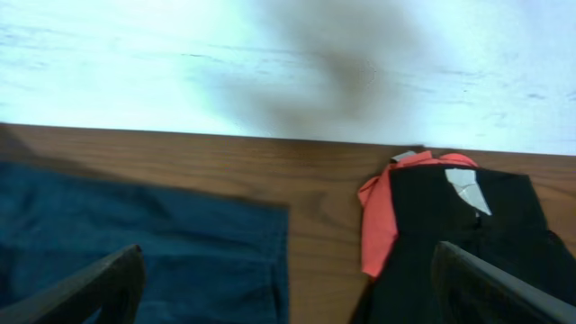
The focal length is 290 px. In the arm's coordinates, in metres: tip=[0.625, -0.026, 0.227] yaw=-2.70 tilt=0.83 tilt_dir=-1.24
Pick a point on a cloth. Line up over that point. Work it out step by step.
Cloth: pixel (211, 238)
Going straight down, the gripper lands at: (257, 276)
Gap right in the picture ≈ -0.052 m
Gap up in the picture ≈ 0.037 m
Picture right, in the arm's axes = (cos(yaw), sin(yaw)) = (cos(-2.70), sin(-2.70)) = (-0.904, -0.427)
Picture up, in the arm's axes = (-sin(yaw), cos(yaw)) = (0.427, -0.904)
Move = gap right · picture right + gap up · picture up = -0.052 · (-0.904, -0.427) + 0.037 · (0.427, -0.904) = (0.063, -0.011) m
Goal = tip + move = (0.625, -0.026) + (0.063, -0.011) = (0.688, -0.037) m
Distance to move = √(0.063² + (-0.011)²) = 0.064 m
Lined up before moving (within 0.02 m)? 0.064 ≥ 0.02, so no
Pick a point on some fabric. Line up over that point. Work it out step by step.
Fabric: pixel (508, 238)
Going straight down, the gripper lands at: (257, 276)
Gap right in the picture ≈ 0.292 m
Gap up in the picture ≈ 0.045 m
Picture right, in the arm's axes = (cos(yaw), sin(yaw)) = (cos(-2.70), sin(-2.70)) = (-0.904, -0.427)
Picture up, in the arm's axes = (-sin(yaw), cos(yaw)) = (0.427, -0.904)
Move = gap right · picture right + gap up · picture up = 0.292 · (-0.904, -0.427) + 0.045 · (0.427, -0.904) = (-0.245, -0.165) m
Goal = tip + move = (0.625, -0.026) + (-0.245, -0.165) = (0.380, -0.191) m
Distance to move = √((-0.245)² + (-0.165)²) = 0.295 m
Lined up before moving (within 0.02 m)? 0.295 ≥ 0.02, so no
